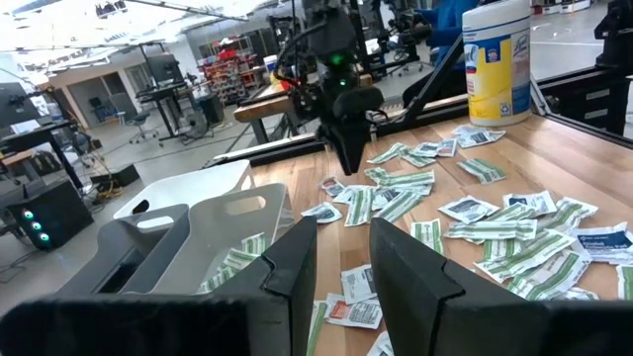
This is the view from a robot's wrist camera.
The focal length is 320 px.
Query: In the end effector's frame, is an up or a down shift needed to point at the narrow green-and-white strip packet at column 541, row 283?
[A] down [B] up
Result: [A]
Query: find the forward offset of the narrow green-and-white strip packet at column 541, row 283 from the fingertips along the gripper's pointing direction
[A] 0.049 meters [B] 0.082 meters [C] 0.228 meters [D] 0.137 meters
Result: [D]
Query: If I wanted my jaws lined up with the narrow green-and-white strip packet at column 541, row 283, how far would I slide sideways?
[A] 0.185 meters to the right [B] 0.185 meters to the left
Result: [A]
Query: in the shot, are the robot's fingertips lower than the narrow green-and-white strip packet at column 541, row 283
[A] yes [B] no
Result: [B]
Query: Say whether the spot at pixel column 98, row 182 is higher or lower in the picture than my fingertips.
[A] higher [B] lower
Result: [A]
